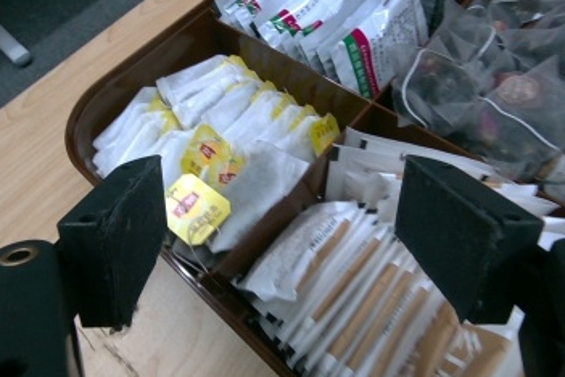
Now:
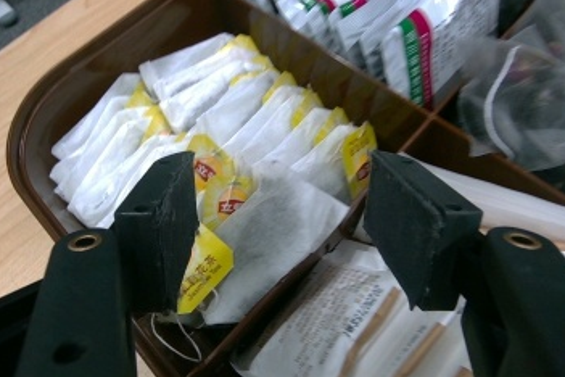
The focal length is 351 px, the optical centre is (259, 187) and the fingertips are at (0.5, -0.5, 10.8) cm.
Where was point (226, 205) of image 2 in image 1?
[224, 177]
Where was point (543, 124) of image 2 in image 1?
[444, 102]
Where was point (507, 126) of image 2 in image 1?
[420, 104]
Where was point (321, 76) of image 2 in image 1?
[295, 83]
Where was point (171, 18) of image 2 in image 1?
[179, 45]
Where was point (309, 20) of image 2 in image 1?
[282, 40]
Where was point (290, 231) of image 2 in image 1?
[269, 183]
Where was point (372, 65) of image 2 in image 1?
[328, 70]
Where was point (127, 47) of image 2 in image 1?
[146, 68]
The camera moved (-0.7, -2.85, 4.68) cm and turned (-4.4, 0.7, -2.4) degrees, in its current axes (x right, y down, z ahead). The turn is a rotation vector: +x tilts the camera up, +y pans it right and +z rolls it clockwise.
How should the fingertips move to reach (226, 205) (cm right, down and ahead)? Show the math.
Match in image 1: (224, 177)
Lens distortion: small
Corrected for the turn = (224, 177) rotated by (4.4, -0.7, 2.4) degrees = (220, 148)
Parallax in y = 148 − 205 = -57 px
Pixels from centre = 148 − 187 = -39 px
Depth = (focal length × move down − pixels from centre × move ahead) / parallax = (351 × (-2.85) − (-39) × 4.68) / (-57) = (-1000.35 − (-182.52)) / (-57) = -817.83 / (-57) = 14.3 cm
Right of the camera = (x − centre x) × depth / focal length = (226 − 259) × 14.3 / 351 = -1.3 cm
Down from the camera = (y − centre y) × depth / focal length = (205 − 187) × 14.3 / 351 = 0.7 cm
From the fingertips = (right, down, depth) − fingertips = (-1.3, 0.7, 14.3) − (0.5, -0.5, 10.8) = (-1.8, 1.2, 3.5) cm
Would the fingertips close on that exact spot? no
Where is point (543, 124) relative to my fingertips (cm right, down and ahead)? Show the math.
Match in image 1: (444, 102)
Lens distortion: small
Corrected for the turn = (444, 102) rotated by (4.4, -0.7, 2.4) degrees = (446, 81)
Parallax in x = 446 − 543 = -97 px
Pixels from centre = 446 − 259 = 187 px
Depth = (focal length × move right − pixels from centre × move ahead) / parallax = (351 × (-0.7) − 187 × 4.68) / (-97) = (-245.7 − 875.16) / (-97) = -1120.86 / (-97) = 11.6 cm
Right of the camera = (x − centre x) × depth / focal length = (543 − 259) × 11.6 / 351 = 9.4 cm
Down from the camera = (y − centre y) × depth / focal length = (124 − 187) × 11.6 / 351 = -2.1 cm
From the fingertips = (right, down, depth) − fingertips = (9.4, -2.1, 11.6) − (0.5, -0.5, 10.8) = (8.9, -1.6, 0.8) cm
Would the fingertips close on that exact spot? no
